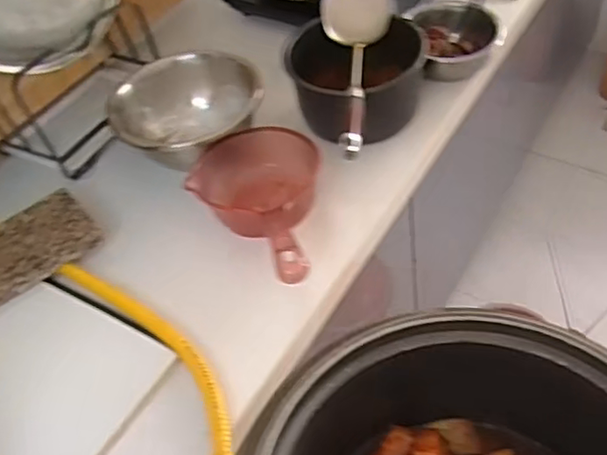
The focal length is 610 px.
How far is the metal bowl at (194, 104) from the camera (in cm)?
90.1
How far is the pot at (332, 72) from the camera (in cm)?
91.3
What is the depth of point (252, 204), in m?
0.72
